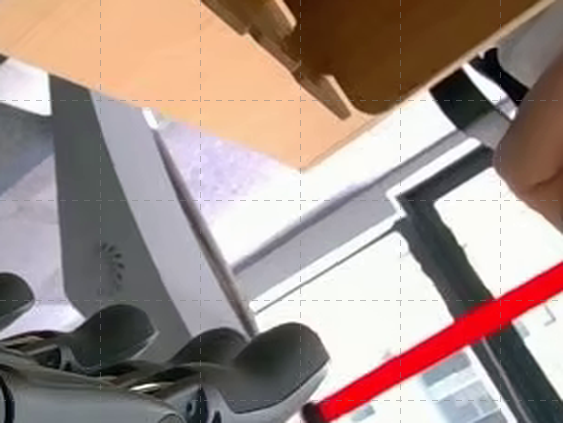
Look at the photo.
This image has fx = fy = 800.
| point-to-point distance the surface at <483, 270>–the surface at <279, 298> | 0.89 m |
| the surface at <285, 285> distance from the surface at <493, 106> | 2.68 m |
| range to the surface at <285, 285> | 3.73 m |
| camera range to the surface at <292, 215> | 3.48 m |
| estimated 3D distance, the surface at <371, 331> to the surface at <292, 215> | 0.65 m |
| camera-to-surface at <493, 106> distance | 1.10 m |
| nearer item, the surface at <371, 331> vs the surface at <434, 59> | the surface at <434, 59> |
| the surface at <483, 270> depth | 3.66 m |
